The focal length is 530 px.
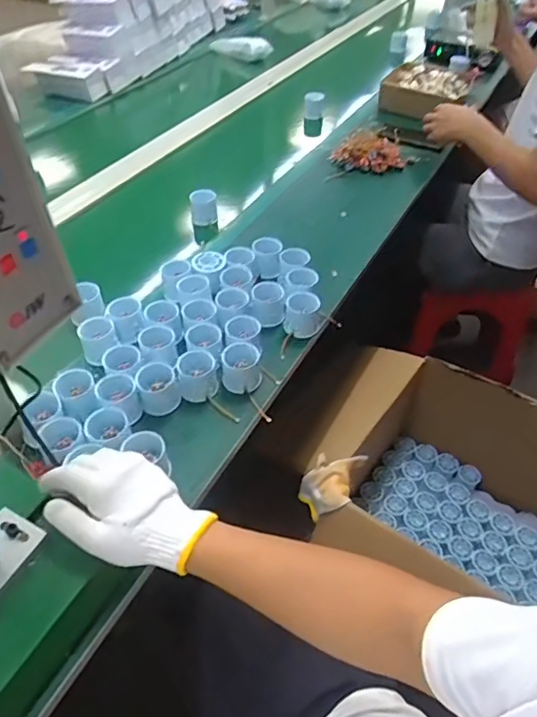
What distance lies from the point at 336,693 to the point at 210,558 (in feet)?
0.818

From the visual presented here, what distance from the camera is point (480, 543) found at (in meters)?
1.235

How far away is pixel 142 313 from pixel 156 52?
1.434 metres

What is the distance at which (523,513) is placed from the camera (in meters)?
1.344

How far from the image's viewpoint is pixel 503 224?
127.2 centimetres

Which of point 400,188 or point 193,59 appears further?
point 193,59

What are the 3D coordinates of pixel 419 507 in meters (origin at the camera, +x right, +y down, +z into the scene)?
(0.371, 0.367, 1.297)

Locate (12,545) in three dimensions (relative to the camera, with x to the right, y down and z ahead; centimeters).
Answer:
(-25.2, 18.4, 51.7)

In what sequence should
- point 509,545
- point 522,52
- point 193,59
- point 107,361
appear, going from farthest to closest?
point 193,59 > point 522,52 > point 509,545 > point 107,361

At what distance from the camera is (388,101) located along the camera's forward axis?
146.0 centimetres

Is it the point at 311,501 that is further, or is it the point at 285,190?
the point at 285,190

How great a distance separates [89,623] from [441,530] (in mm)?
951

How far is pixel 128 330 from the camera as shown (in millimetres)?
809

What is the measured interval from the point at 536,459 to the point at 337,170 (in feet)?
2.736

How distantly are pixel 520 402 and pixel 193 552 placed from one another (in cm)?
91.5

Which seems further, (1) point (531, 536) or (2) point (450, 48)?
(2) point (450, 48)

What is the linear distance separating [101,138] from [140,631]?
4.800ft

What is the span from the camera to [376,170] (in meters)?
1.278

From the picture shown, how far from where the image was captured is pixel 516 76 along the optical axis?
63.33 inches

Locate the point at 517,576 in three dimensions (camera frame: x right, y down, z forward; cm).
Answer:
(56.0, 49.0, 118.2)

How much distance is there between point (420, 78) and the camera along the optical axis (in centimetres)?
160.2

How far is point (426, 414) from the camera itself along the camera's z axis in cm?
135.8

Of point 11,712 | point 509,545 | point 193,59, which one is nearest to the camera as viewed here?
point 11,712
